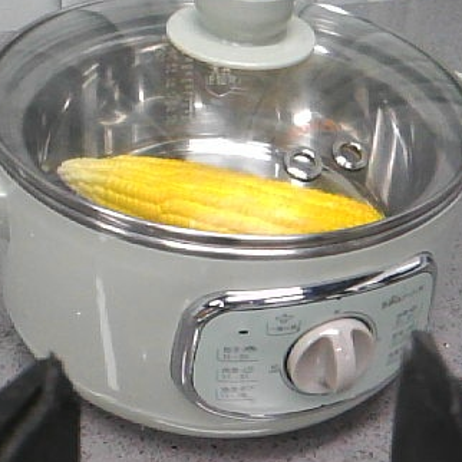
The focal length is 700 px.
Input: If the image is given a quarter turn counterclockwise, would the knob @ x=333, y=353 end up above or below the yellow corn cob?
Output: above
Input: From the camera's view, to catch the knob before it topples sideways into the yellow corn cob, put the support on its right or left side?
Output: left
